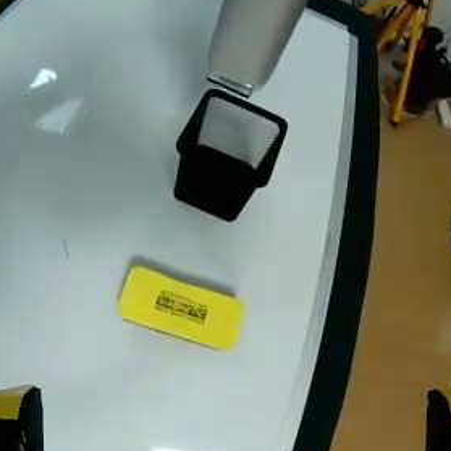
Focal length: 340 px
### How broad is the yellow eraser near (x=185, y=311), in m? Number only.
0.048

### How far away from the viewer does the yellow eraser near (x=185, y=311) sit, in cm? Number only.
29.5

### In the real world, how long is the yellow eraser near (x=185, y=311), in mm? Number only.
108

